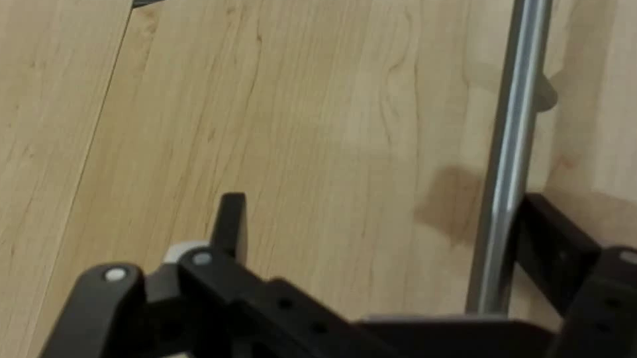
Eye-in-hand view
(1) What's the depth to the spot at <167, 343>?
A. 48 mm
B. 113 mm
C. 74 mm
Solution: B
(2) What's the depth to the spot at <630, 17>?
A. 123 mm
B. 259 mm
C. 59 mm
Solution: B
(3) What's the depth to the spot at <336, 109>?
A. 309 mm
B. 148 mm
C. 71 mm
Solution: A
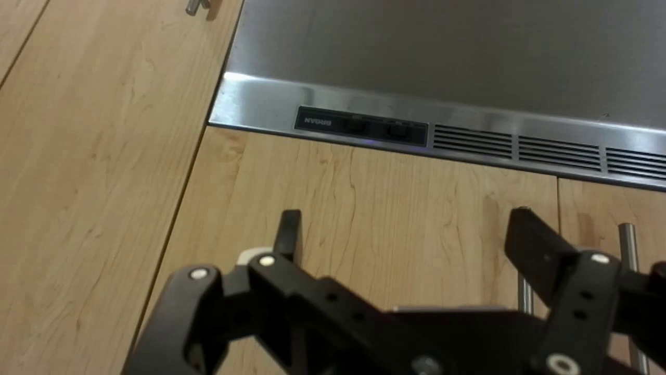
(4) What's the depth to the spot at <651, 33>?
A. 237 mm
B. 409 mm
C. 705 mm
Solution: B
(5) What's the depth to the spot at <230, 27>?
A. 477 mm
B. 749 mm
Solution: A
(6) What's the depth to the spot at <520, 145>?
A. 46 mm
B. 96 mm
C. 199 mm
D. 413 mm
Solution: D
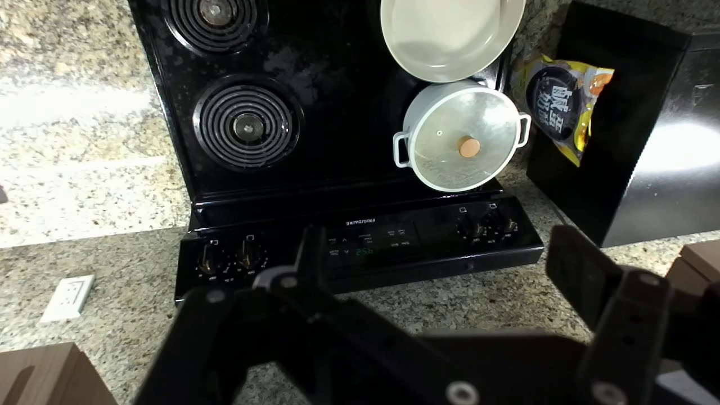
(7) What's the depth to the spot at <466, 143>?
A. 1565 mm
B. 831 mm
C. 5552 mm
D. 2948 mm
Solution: B
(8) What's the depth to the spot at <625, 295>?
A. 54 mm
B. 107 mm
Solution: B
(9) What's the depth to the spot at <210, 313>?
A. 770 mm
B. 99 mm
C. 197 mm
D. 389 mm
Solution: B
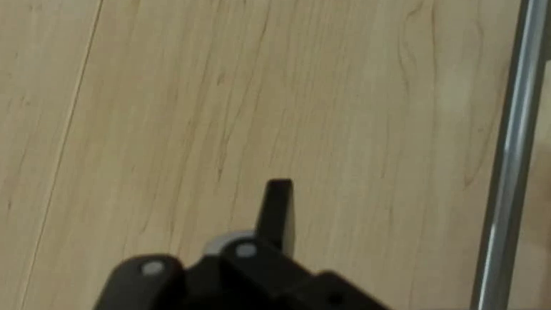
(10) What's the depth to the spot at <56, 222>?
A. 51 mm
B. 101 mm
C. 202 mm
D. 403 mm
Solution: D
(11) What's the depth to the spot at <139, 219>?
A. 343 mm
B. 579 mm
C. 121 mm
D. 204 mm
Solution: A
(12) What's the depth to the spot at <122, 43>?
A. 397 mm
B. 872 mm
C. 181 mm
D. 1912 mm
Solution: A
